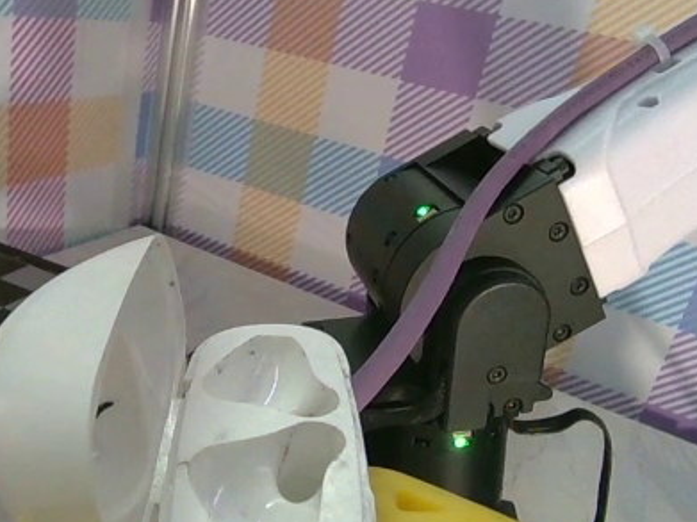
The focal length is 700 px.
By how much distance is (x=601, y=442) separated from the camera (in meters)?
0.661

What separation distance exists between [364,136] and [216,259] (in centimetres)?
23.2

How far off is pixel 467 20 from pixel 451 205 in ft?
1.905

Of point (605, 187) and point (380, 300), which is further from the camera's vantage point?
point (380, 300)

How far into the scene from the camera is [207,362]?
0.275ft

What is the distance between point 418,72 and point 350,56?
8.4 centimetres

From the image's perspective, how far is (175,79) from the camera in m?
0.885

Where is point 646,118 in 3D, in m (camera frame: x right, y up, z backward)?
(0.093, 0.045, -0.230)

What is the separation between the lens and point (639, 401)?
31.04 inches

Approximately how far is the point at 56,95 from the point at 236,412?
754mm

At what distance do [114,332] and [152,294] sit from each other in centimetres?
1.4

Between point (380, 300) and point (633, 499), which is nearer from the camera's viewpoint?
point (380, 300)

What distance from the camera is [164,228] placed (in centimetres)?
94.8

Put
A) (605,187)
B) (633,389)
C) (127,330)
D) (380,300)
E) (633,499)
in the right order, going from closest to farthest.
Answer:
1. (127,330)
2. (605,187)
3. (380,300)
4. (633,499)
5. (633,389)

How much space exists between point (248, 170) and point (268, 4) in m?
0.207

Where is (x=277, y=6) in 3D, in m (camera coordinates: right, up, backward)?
(-0.087, 0.308, -0.835)

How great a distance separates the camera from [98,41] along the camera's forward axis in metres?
0.771

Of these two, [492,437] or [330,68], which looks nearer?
[492,437]

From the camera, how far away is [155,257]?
0.079m

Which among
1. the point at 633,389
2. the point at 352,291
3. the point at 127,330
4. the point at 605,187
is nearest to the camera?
the point at 127,330

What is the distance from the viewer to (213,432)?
2.77 inches

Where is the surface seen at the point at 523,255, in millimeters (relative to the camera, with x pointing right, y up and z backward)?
(54, 2, -226)

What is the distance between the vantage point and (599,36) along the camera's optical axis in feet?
2.353
